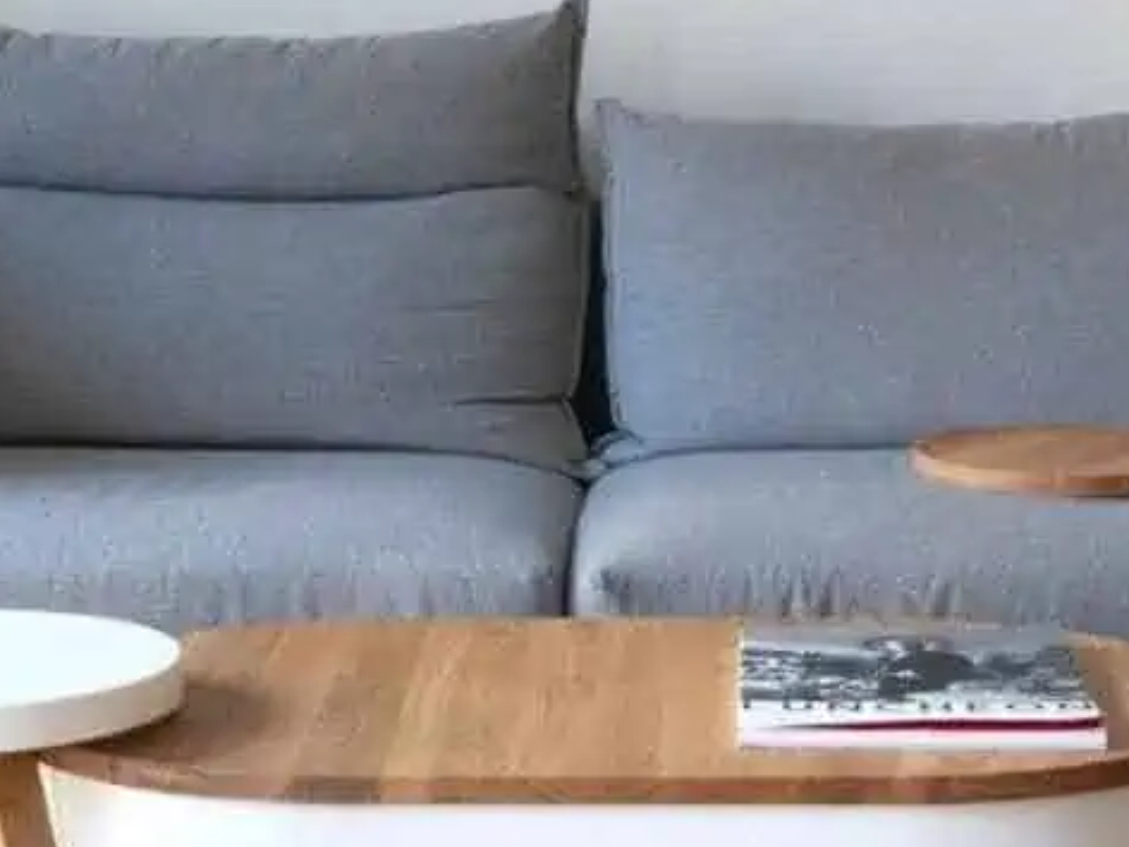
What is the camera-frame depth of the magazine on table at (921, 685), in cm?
246.5
